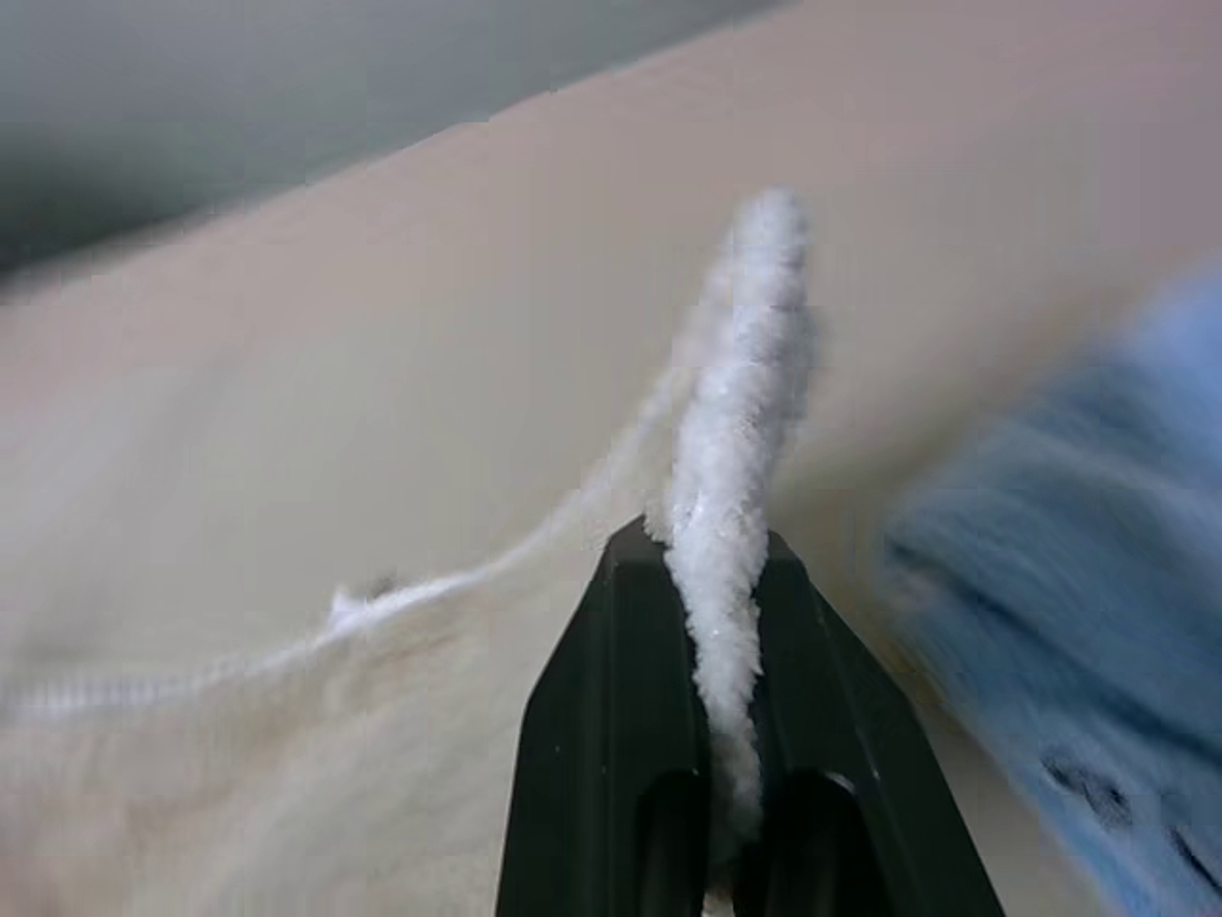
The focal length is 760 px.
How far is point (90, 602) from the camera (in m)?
0.338
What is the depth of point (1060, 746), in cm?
14.8
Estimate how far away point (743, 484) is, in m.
0.076
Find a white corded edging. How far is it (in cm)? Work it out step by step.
Position in the image: (749, 402)
Endpoints: (647, 517), (767, 531)
Apparent span = √((767 − 647)² + (531 − 517)²) = 121 px
Real span ≈ 1.2 cm
Depth = focal length × real span ÷ apparent span = 760 × 1.2 ÷ 121 = 7.5 cm
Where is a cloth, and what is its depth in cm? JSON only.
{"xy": [1117, 705], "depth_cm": 14.4}
